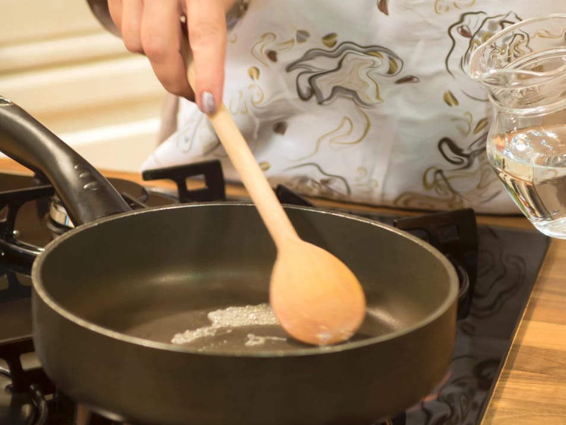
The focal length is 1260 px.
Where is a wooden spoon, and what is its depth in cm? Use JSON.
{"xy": [297, 263], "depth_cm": 77.1}
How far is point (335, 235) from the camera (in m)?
0.848
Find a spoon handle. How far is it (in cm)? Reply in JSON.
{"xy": [245, 164], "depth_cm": 82.7}
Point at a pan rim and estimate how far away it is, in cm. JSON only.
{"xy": [186, 349], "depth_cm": 64.1}
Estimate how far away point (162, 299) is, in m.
0.865
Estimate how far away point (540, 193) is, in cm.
87.4
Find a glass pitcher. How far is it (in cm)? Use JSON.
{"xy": [560, 125], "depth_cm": 87.5}
